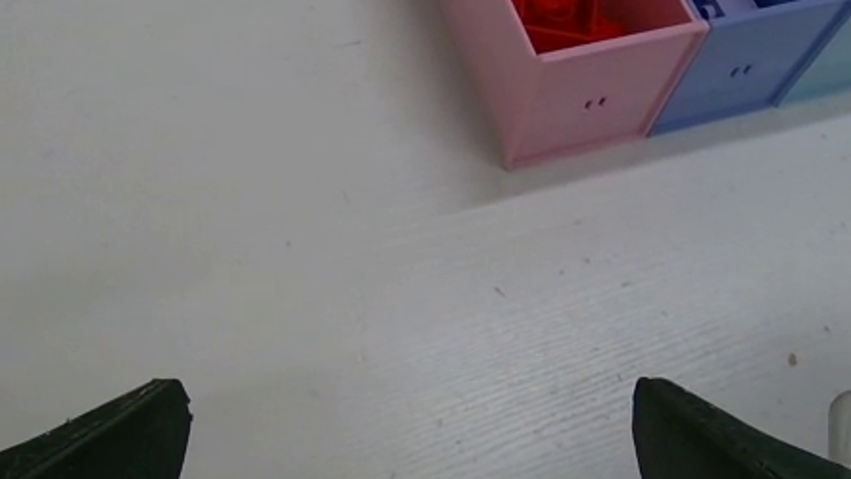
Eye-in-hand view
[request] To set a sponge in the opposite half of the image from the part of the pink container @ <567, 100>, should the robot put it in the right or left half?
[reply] left
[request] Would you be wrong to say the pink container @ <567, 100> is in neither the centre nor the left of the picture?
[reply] no
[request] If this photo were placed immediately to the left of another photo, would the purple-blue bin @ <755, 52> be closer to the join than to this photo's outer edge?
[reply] yes
